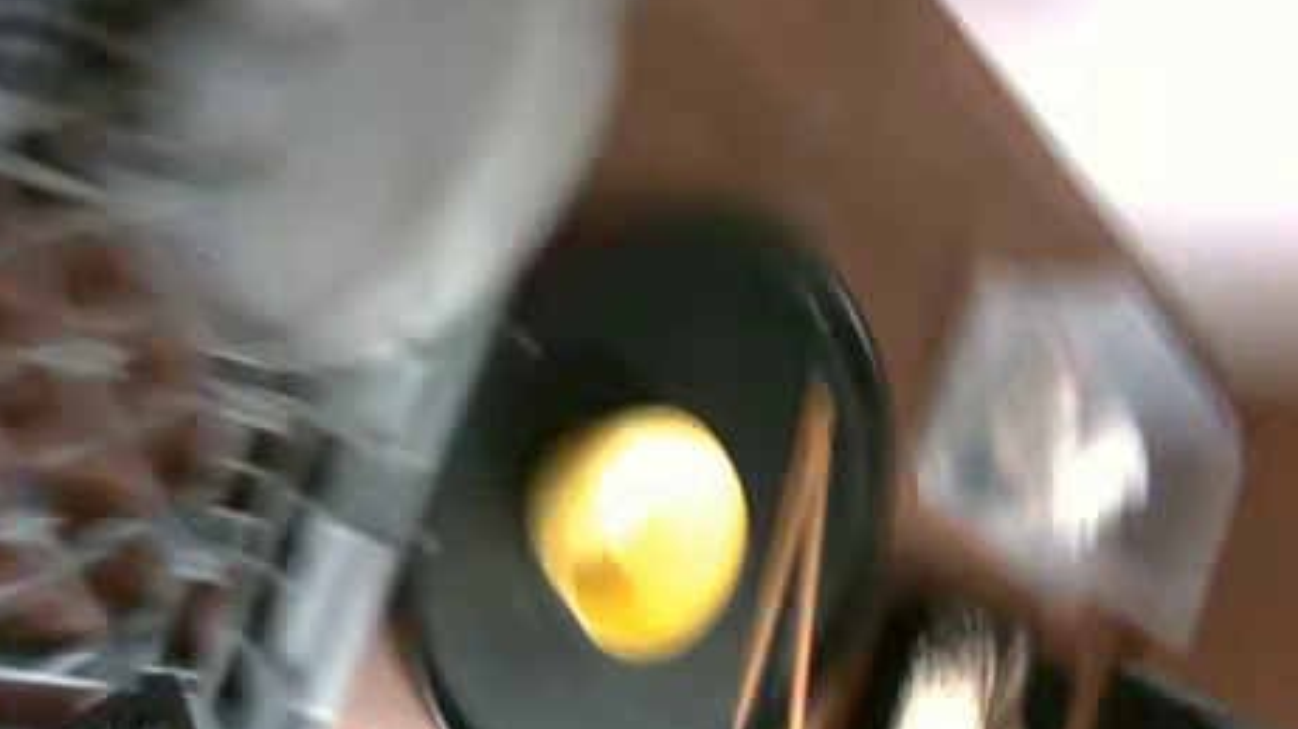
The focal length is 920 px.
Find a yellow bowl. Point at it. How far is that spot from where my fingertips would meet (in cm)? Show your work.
Where the fingertips would meet: pixel (640, 719), depth ≈ 9.5 cm
Yellow bowl: pixel (637, 505), depth ≈ 49.3 cm
Ahead = object depth - fingertip depth = 49.3 - 9.5 = 39.8 cm
Right of the fingertips ≈ -0.6 cm
Down from the fingertips ≈ 2.5 cm
Distance = √(ahead² + right² + down²) = √(39.8² + (-0.6)² + 2.5²) = 39.9 cm
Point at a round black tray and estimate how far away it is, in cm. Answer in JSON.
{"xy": [688, 313], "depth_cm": 52.5}
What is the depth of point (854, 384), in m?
0.623
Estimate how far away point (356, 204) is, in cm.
32.9
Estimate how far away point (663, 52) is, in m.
0.497
